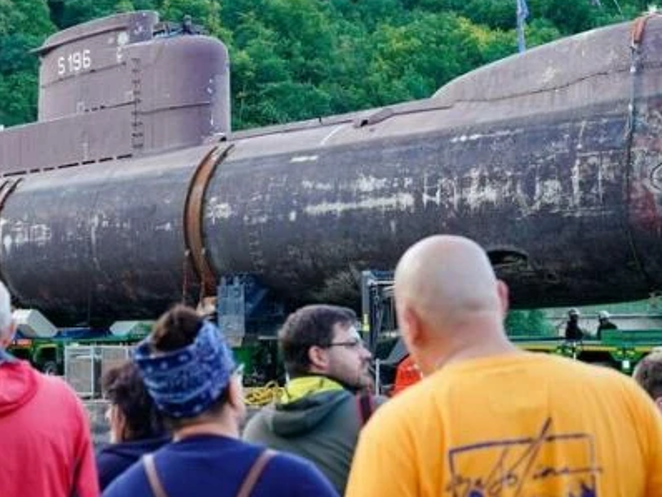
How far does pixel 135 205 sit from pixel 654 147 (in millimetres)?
8741

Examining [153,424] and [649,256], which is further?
[649,256]

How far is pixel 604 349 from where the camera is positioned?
51.8 ft

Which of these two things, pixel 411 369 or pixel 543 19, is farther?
pixel 543 19

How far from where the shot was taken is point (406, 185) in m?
17.7

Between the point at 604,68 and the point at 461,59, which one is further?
the point at 461,59

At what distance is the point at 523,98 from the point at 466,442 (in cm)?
1411

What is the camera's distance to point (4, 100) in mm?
75198

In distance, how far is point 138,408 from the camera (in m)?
4.75

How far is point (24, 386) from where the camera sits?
4.67 m

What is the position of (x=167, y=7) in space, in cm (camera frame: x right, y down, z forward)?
(-902, -1326, 7767)

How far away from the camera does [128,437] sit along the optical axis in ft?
15.7

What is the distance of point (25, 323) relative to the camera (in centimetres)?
2248

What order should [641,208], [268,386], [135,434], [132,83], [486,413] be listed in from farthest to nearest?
1. [132,83]
2. [268,386]
3. [641,208]
4. [135,434]
5. [486,413]

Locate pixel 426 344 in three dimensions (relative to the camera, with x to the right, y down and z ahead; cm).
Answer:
(25, 25, 369)

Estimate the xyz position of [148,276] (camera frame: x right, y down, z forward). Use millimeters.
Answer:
(-2758, 427, 21264)

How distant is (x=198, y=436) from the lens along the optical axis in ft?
12.4

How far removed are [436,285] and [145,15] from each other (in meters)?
20.3

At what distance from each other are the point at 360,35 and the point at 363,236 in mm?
58015

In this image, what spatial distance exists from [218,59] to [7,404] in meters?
18.8

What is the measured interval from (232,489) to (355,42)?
70073 mm

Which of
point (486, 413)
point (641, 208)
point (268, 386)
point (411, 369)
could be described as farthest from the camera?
point (268, 386)

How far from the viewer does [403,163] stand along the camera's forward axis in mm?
17888
